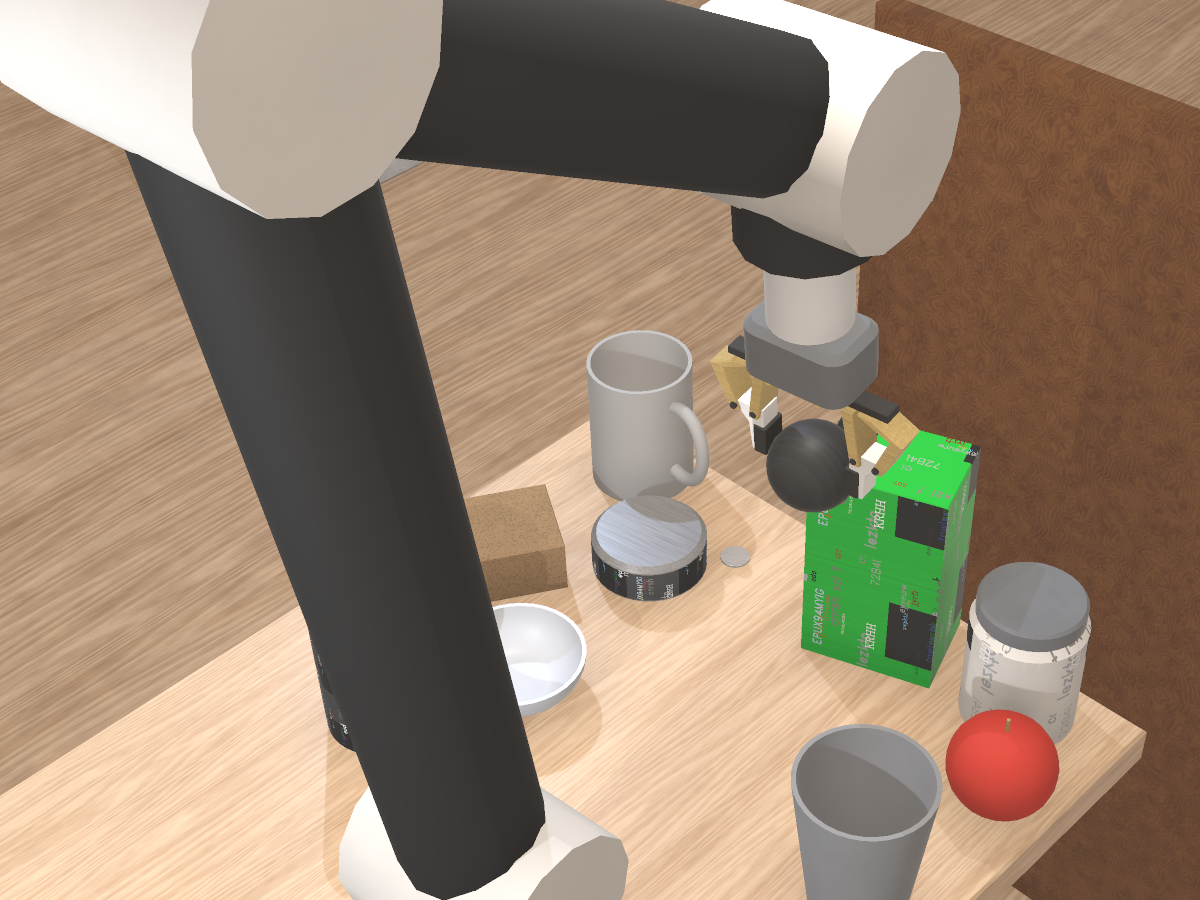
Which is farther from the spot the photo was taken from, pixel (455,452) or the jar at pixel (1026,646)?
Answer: pixel (455,452)
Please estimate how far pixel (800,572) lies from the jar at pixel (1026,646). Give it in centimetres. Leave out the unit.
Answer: 23.7
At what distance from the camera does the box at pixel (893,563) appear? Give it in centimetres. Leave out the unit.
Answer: 117.8
